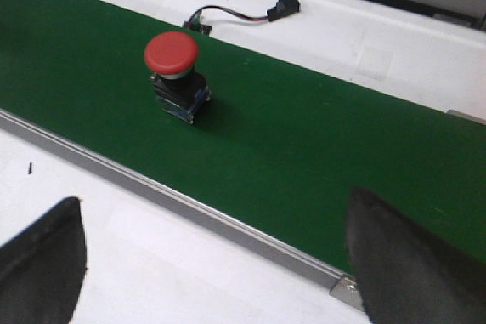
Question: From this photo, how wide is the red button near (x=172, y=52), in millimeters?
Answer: 36 mm

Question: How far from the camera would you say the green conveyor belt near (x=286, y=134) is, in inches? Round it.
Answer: 13 in

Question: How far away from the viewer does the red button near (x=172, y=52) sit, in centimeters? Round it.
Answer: 28 cm

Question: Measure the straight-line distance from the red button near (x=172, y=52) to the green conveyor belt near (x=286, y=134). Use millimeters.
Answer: 116 mm

